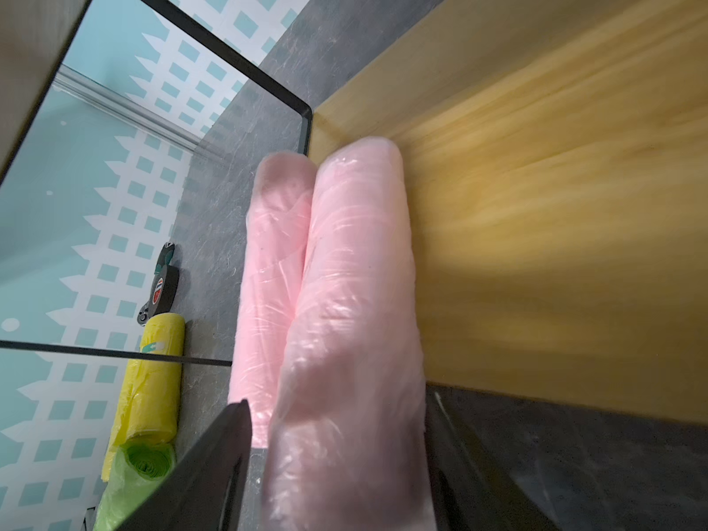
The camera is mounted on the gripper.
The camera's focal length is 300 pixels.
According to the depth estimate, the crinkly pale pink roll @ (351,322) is 9.4 centimeters from the camera.
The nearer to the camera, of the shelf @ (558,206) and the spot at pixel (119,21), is the shelf @ (558,206).
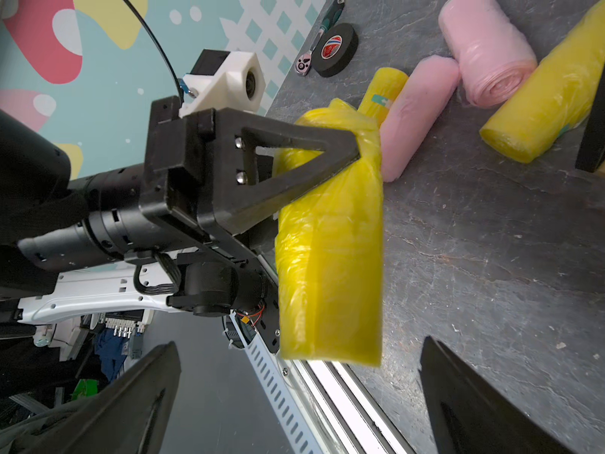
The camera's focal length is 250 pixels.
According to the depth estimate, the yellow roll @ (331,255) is 11.6 centimeters from the camera.
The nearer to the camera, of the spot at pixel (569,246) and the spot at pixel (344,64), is the spot at pixel (569,246).
